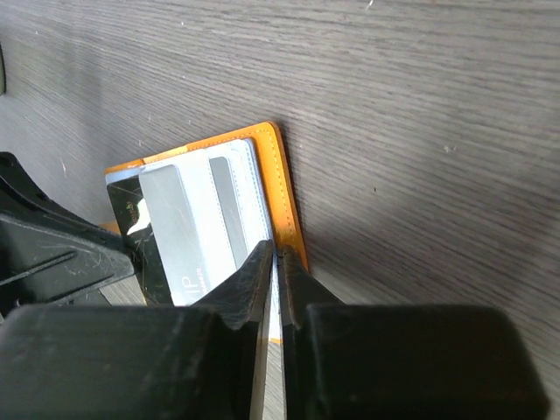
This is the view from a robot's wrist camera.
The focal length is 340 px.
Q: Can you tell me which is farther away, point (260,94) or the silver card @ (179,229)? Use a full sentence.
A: Looking at point (260,94) and the silver card @ (179,229), the one further back is the silver card @ (179,229).
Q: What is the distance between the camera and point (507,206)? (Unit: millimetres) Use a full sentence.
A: In camera coordinates, point (507,206) has a depth of 94 millimetres.
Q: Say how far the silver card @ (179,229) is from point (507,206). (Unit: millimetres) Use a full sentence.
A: Point (507,206) lies at a distance from the silver card @ (179,229) of about 141 millimetres.
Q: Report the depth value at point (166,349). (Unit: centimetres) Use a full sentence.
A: The camera is separated from point (166,349) by 3.5 centimetres.
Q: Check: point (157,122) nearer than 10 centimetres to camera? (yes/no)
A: no
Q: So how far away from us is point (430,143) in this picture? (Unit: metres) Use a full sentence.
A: The distance between the lens and point (430,143) is 0.104 metres.
